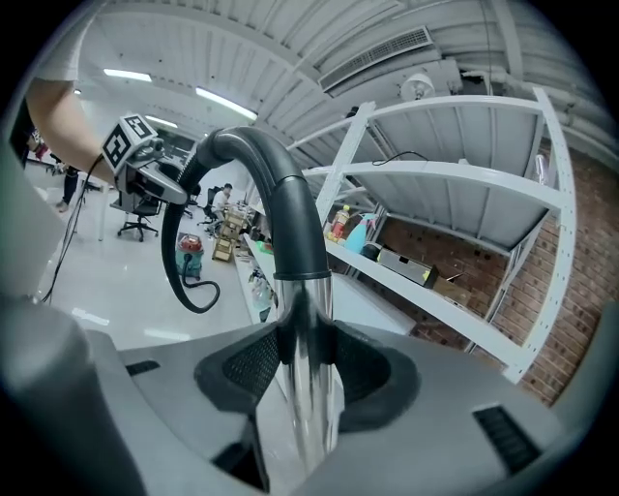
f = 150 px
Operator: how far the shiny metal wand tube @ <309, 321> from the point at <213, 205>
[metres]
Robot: 4.265 m
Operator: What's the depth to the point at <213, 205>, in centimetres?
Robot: 334.0 cm
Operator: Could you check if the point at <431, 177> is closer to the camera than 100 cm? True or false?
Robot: True
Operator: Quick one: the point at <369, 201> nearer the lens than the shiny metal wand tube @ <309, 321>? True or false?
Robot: False
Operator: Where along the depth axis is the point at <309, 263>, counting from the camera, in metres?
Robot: 0.097 m
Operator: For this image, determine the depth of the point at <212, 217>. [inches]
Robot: 134.0 in
